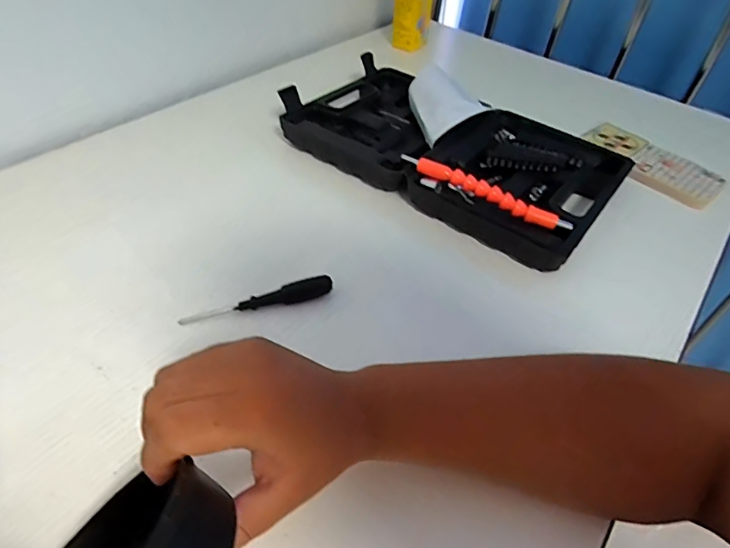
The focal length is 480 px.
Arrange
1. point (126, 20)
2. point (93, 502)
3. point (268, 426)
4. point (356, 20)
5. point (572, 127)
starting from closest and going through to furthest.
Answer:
point (268, 426), point (93, 502), point (572, 127), point (356, 20), point (126, 20)

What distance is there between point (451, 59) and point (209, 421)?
98.7 cm

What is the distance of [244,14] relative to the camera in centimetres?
125.0

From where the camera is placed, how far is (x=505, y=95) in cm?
99.1

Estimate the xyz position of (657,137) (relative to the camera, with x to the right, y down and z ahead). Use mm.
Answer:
(518, -243, 857)

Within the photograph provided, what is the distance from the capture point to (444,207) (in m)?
0.454

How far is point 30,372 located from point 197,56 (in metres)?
1.254

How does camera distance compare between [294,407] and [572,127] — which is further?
[572,127]

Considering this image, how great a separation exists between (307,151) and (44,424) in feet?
1.166

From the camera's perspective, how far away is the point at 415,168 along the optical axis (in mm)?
475

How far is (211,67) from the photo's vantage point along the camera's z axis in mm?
1374

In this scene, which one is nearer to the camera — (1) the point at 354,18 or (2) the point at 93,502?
(2) the point at 93,502

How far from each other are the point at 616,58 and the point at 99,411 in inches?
40.26

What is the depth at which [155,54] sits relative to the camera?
1369 mm

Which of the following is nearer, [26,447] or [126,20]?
[26,447]

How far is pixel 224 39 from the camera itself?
1310 millimetres

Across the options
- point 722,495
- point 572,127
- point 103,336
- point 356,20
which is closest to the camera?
point 722,495

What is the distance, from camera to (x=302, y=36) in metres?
1.233

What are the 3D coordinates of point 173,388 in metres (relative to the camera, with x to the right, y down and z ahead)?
(-0.085, 0.051, 0.214)

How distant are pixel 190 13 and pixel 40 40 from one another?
0.441m

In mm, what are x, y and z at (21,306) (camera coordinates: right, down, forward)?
(-263, 25, 371)

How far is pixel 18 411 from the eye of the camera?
0.307 meters

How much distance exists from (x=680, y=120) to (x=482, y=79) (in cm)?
37.7
